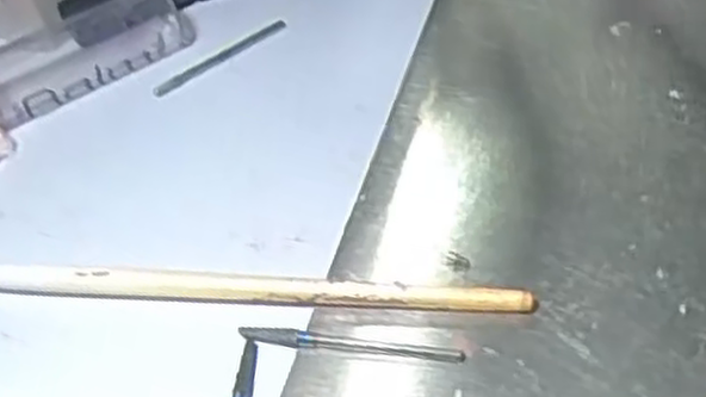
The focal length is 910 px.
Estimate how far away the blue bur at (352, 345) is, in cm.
19.6
